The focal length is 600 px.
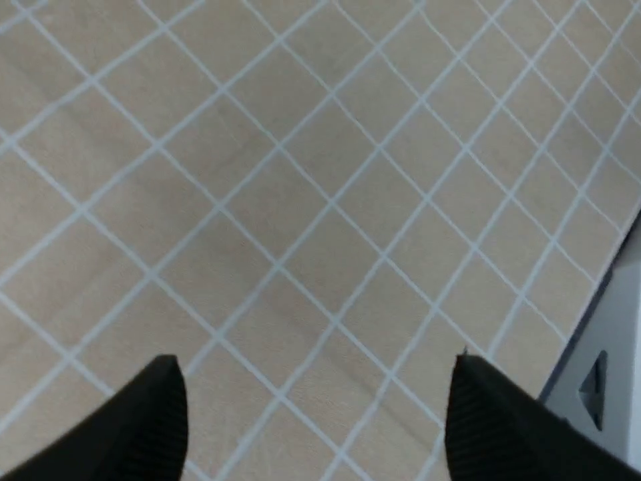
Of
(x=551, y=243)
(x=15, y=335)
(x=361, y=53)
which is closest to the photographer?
(x=15, y=335)

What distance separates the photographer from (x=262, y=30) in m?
0.320

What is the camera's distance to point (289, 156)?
0.306 metres

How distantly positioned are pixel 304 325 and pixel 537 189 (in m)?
0.181

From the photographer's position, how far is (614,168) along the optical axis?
0.410 metres

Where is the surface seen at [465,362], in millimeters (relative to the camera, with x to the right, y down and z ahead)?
(27, 22, 111)

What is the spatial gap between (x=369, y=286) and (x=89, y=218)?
0.137 metres

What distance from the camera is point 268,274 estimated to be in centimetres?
28.5

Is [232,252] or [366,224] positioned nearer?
[232,252]

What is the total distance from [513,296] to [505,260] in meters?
0.021

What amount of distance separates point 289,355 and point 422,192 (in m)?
0.122

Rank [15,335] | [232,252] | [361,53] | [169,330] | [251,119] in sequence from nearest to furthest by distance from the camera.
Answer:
[15,335] → [169,330] → [232,252] → [251,119] → [361,53]

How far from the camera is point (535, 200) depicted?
37.1 centimetres

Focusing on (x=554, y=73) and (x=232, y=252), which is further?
(x=554, y=73)

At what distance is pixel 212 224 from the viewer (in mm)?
280

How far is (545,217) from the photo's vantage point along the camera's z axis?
371mm

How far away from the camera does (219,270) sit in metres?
0.275

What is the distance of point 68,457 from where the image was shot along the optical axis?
7.8 centimetres

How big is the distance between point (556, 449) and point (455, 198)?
0.272m

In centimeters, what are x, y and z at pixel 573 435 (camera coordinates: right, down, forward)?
(3.6, 2.8, 8.6)

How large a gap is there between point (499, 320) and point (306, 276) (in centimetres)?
11.7

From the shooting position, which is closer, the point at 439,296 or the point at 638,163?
the point at 439,296

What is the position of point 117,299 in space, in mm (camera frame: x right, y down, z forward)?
(-86, 25, 253)
